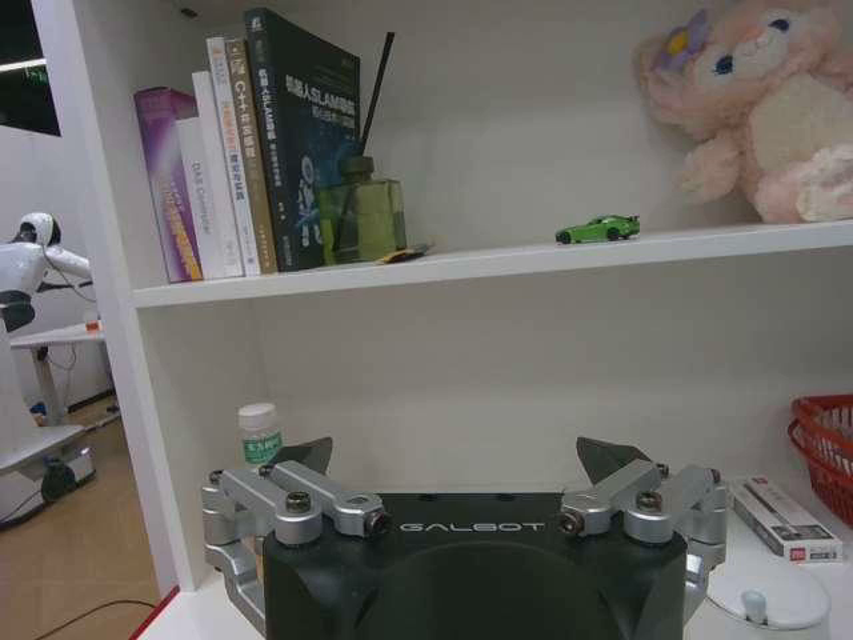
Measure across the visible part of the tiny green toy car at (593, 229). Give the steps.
Real span ≈ 7.8 cm
Opposite edges: (557, 233), (639, 226)
Span in pixels = √((639 - 557)² + (233 - 226)²) = 82 px
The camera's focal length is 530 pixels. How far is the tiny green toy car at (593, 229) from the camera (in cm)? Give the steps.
Distance from the camera = focal length × real span / span in pixels = 530 × 7.8 / 82 = 50.4 cm
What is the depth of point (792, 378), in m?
0.668
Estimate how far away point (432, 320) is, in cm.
72.8
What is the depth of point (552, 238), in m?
0.681
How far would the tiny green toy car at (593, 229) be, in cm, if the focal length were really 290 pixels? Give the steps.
Distance from the camera = focal length × real span / span in pixels = 290 × 7.8 / 82 = 27.6 cm
